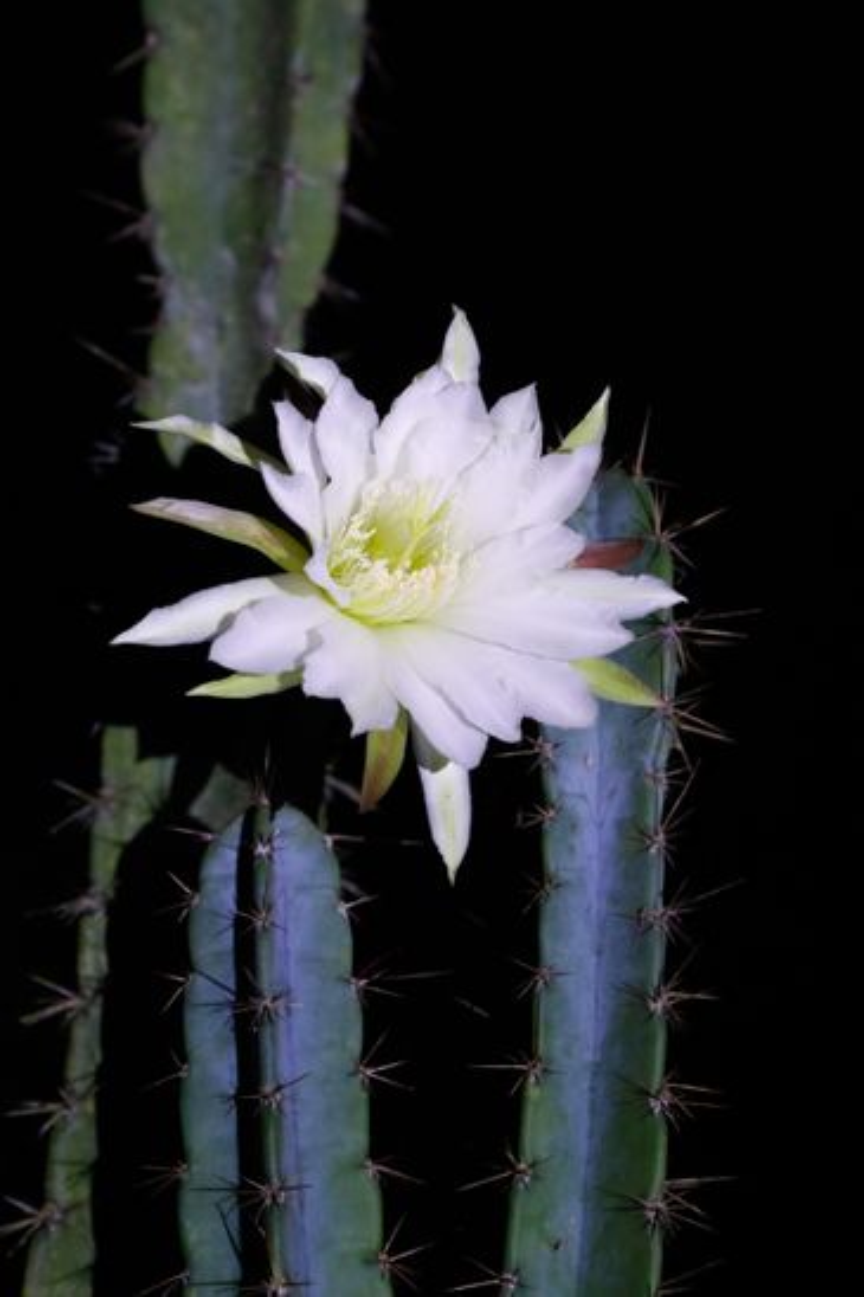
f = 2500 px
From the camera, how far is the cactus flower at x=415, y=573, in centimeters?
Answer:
73.3 cm or so.
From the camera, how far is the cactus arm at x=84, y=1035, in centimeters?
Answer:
83.0 cm or so.
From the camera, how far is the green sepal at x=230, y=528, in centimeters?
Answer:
72.7 cm or so.
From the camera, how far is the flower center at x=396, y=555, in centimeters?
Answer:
74.6 cm or so.
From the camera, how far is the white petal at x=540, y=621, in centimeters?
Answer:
71.8 cm or so.
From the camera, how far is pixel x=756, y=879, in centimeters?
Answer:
94.2 cm or so.
